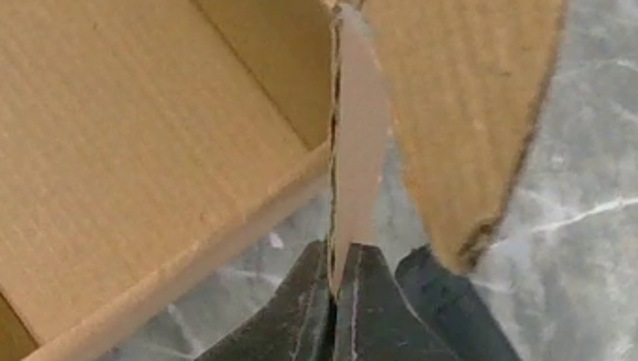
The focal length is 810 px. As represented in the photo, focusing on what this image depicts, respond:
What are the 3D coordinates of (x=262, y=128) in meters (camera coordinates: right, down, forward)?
(-0.016, -0.015, 0.234)

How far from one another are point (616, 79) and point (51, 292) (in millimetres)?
186

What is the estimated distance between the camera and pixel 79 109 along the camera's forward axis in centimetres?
22.7

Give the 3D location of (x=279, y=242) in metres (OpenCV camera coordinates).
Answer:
(-0.011, 0.018, 0.235)

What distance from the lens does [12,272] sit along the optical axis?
0.217 m

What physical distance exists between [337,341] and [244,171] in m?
0.137

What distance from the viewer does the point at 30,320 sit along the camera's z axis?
215 mm

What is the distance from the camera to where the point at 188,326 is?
227mm

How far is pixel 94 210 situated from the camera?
0.730ft

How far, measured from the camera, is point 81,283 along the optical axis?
0.218 metres

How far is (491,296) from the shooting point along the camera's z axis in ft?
0.797

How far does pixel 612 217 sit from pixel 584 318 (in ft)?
0.112

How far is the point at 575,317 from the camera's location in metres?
0.246

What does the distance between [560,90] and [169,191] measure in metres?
0.129

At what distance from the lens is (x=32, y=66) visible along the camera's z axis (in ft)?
0.747

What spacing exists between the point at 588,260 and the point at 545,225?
18mm

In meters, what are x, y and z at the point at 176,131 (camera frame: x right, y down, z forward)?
(-0.039, -0.014, 0.230)

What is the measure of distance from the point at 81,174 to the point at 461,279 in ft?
0.357

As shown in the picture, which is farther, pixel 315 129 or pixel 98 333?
pixel 315 129
